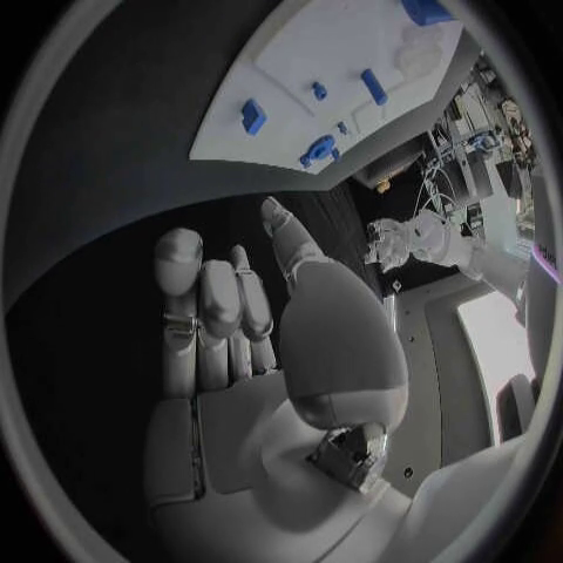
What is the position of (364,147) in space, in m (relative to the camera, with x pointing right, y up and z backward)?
(0.276, 0.340, -0.386)

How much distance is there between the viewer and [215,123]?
0.13 meters

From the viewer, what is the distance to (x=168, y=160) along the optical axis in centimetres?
13.6

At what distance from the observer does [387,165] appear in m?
1.05

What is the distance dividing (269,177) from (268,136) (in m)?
0.14

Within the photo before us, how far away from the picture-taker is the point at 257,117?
4.70 inches

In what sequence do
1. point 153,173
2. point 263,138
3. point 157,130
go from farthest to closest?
1. point 263,138
2. point 153,173
3. point 157,130

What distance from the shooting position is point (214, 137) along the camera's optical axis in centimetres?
14.4

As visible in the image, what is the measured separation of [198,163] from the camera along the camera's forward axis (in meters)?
0.17

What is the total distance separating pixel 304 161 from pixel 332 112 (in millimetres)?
111

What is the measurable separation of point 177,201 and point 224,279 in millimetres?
218

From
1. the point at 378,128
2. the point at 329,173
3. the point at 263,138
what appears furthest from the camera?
the point at 329,173

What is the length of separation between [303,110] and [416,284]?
3203mm

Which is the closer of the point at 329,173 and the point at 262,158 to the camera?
the point at 262,158

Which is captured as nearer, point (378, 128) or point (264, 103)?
point (264, 103)

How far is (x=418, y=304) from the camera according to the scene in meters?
1.86

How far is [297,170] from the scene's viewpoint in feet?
1.18

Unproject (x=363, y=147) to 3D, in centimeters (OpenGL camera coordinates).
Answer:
(26.7, 33.3, -38.0)

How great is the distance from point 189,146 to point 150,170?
0.05 metres

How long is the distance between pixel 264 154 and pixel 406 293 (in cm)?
311.0

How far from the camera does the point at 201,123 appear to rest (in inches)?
4.91

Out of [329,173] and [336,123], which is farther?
[329,173]

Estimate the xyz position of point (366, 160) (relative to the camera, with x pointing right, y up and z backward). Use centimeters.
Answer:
(38.0, 41.2, -53.2)
